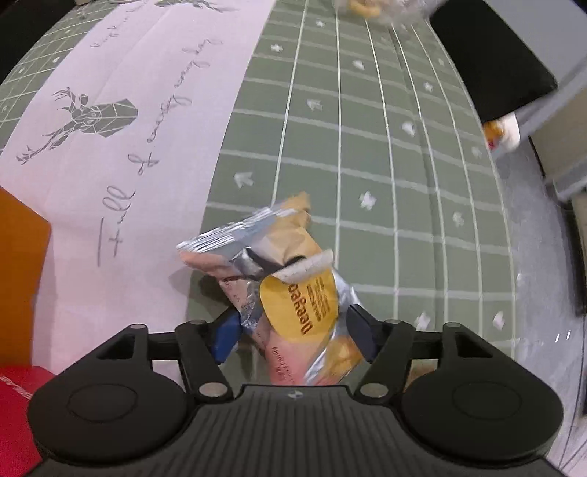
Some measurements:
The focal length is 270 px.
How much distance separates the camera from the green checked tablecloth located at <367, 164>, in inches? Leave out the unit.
8.7
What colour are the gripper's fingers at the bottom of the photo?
Black
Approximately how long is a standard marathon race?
About 42 kilometres
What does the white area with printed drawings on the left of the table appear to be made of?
Fabric
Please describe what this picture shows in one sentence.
A crumpled, shiny orange packet lies on a table with a green checked covering and a white printed cloth, with the black fingers of a gripper in the foreground.
